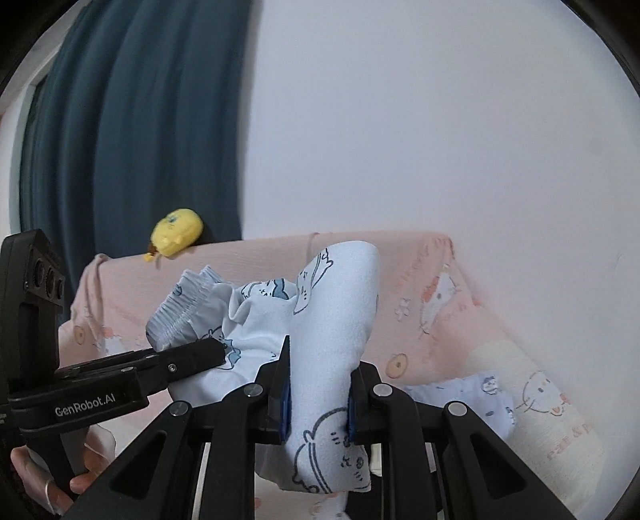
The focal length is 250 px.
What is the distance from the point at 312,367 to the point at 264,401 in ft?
0.07

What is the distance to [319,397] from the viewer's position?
0.253 ft

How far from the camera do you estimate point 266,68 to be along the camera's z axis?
560 mm

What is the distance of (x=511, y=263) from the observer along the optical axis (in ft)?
1.38

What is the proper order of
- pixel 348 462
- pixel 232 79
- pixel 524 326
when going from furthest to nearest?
pixel 232 79, pixel 524 326, pixel 348 462

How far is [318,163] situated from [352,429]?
2.307ft

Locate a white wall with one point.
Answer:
(440, 120)

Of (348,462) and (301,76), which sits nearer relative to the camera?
(348,462)

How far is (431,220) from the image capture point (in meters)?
0.71

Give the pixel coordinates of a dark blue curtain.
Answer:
[132,120]

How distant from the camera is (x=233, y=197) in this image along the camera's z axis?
70.1 centimetres

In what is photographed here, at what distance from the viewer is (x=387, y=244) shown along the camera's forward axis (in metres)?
0.67

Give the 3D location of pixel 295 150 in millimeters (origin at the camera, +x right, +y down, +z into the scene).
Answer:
(-70, -354, 655)

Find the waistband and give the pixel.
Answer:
(180, 308)

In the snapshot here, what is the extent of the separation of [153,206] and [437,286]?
3.090 feet

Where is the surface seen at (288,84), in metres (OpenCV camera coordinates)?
(-0.094, -0.571, 0.581)

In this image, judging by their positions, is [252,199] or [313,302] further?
[252,199]

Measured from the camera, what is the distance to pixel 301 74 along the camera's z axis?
568 mm

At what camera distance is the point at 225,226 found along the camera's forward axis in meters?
0.73

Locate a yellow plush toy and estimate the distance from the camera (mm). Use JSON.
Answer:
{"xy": [176, 232], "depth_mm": 657}

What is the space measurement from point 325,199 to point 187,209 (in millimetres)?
453
